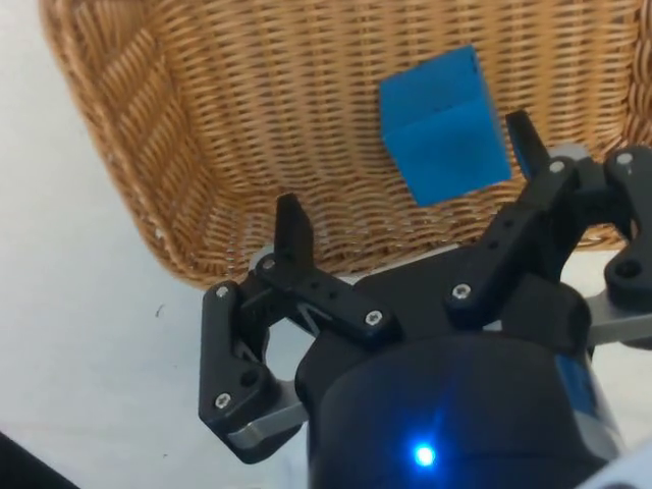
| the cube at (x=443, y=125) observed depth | 28.8 centimetres. |
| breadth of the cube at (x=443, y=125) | 5.3 centimetres. |
